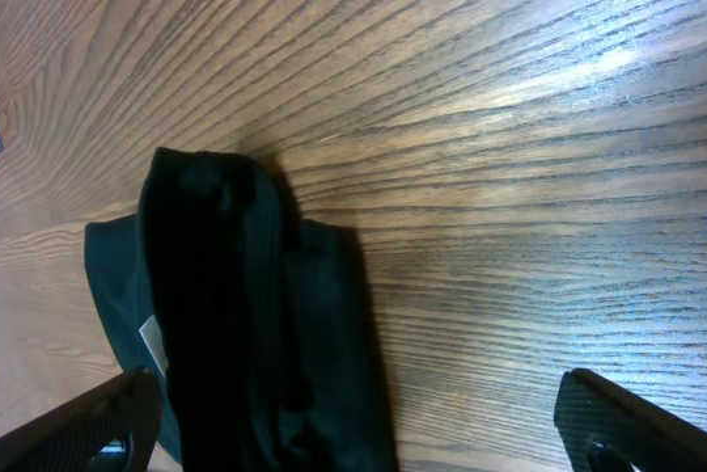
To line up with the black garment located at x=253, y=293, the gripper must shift left.
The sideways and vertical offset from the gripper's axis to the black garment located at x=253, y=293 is 54 mm left and 46 mm down.
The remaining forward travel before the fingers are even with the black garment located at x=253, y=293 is 113 mm.
